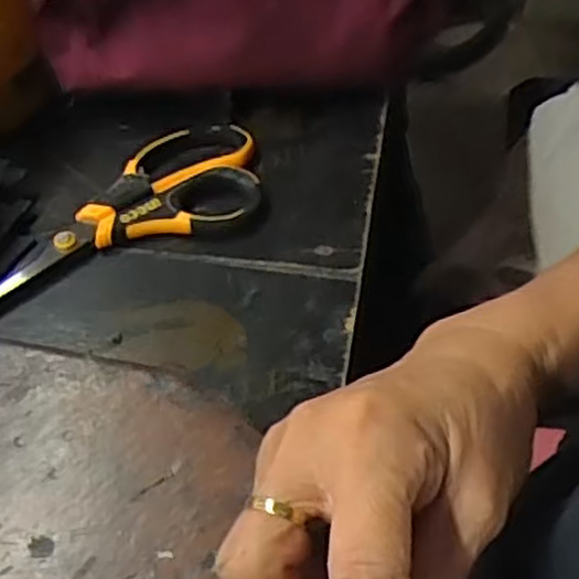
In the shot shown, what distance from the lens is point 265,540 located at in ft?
0.71

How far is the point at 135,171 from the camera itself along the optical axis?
46.3 cm

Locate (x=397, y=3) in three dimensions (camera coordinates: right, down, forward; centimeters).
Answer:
(5.7, -15.2, 46.6)

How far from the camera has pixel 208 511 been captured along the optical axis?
31.1cm

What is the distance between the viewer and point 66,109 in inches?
19.51

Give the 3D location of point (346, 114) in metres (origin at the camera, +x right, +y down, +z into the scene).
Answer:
(0.033, -0.102, 0.502)

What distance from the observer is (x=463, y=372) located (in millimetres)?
252

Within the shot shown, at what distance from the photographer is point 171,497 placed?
31.6cm

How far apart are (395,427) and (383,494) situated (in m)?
0.02

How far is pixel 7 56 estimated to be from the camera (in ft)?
1.53

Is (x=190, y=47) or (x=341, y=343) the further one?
(x=190, y=47)

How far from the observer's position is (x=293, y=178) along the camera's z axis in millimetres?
470

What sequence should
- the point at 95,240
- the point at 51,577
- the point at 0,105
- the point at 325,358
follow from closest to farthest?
the point at 51,577 → the point at 325,358 → the point at 95,240 → the point at 0,105

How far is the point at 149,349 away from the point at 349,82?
0.687 feet

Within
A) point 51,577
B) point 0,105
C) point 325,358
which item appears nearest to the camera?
point 51,577

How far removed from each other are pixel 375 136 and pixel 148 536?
0.28 m

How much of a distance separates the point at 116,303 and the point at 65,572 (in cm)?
15.4

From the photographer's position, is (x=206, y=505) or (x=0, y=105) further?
(x=0, y=105)

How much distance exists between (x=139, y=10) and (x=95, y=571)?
30.1cm

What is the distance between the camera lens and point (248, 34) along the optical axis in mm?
468

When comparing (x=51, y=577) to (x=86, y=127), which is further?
(x=86, y=127)

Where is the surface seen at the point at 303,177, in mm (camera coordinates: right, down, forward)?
(7, -62, 471)

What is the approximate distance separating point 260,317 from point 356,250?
0.215 ft
